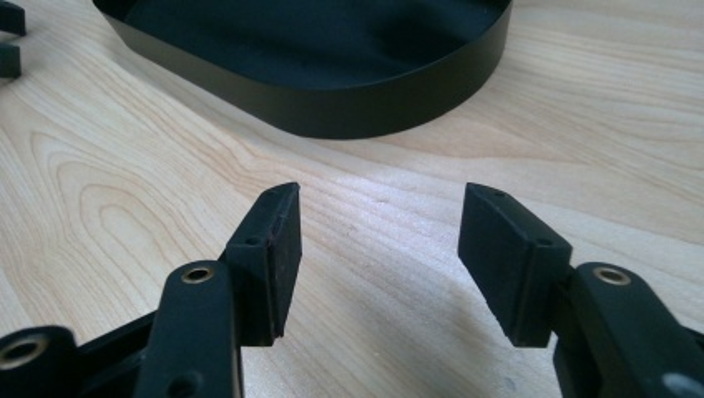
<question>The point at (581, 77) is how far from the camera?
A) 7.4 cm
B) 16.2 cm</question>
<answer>B</answer>
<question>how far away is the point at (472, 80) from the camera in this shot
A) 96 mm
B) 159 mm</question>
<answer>B</answer>
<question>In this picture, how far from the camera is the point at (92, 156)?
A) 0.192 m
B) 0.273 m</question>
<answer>A</answer>
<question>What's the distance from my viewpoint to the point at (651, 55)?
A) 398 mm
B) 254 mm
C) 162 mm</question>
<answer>C</answer>
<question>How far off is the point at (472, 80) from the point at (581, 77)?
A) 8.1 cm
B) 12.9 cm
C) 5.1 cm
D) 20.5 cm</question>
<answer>C</answer>
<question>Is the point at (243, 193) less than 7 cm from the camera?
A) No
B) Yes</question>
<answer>A</answer>
